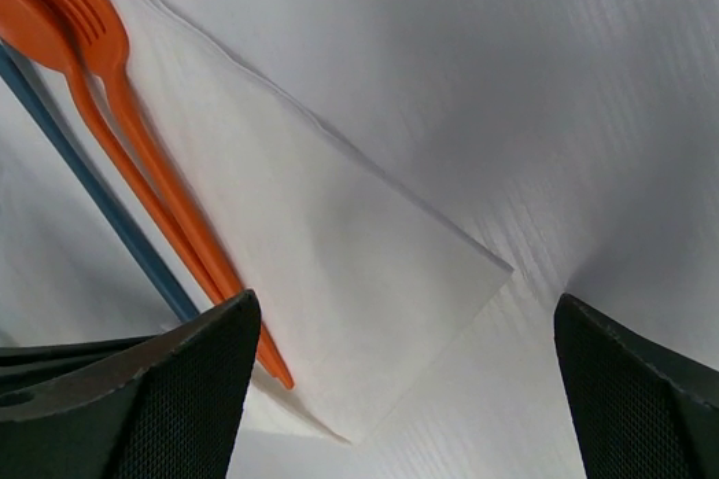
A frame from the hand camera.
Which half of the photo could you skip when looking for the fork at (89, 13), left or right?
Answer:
right
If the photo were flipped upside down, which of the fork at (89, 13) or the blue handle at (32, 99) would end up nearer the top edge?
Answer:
the blue handle
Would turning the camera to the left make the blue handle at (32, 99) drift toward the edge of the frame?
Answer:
no
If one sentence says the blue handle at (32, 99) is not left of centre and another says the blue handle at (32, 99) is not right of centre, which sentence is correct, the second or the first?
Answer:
the second
